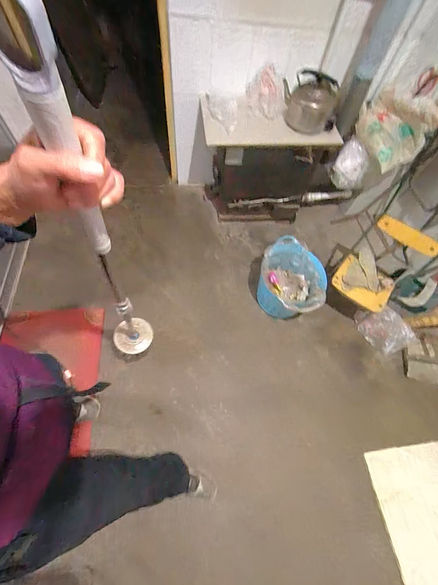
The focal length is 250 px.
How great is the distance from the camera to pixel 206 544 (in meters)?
1.050

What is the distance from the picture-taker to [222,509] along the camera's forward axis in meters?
1.099

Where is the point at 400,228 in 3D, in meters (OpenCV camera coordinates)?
(0.841, -0.296, 1.175)

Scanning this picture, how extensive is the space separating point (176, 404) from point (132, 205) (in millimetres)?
1572

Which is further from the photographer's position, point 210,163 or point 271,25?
point 210,163

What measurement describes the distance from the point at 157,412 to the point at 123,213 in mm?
1428

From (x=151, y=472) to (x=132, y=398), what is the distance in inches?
13.91

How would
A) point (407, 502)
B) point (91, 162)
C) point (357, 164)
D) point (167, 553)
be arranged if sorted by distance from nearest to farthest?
point (91, 162) → point (167, 553) → point (407, 502) → point (357, 164)

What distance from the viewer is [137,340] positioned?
1.131m

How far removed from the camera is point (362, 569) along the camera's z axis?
1.025 metres

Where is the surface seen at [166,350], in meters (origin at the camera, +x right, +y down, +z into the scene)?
(-0.284, 0.312, 1.366)

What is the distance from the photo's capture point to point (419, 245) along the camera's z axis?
1.171m

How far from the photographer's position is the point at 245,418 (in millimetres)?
1246

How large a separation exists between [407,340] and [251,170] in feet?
4.273

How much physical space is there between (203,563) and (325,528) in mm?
530

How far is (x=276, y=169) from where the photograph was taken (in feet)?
4.801

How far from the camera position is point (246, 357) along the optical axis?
1342 millimetres

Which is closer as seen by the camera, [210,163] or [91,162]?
[91,162]

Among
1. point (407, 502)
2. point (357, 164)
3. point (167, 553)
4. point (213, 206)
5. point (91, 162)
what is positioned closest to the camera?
point (91, 162)

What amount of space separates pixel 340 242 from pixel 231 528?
1.811 meters

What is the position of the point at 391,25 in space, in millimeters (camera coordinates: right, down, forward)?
(835, -1286, 1229)

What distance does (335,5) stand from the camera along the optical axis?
1136mm

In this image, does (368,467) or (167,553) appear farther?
(368,467)
